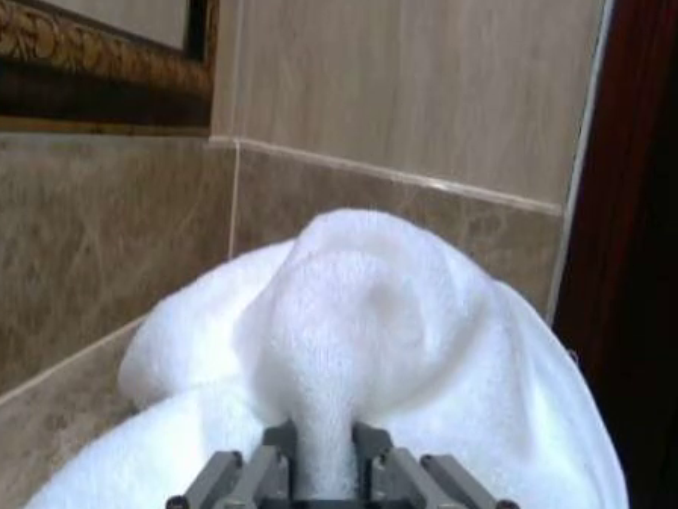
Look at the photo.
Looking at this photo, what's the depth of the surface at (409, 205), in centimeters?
It's about 52.5 cm away.
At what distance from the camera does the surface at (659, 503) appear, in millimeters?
611 mm, roughly.
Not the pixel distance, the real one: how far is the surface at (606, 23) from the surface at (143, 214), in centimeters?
Close to 44.7 cm.
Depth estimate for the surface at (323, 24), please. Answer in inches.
Estimated at 21.2 in.
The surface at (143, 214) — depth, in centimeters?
Estimated at 38.3 cm.
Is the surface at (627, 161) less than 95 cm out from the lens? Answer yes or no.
yes
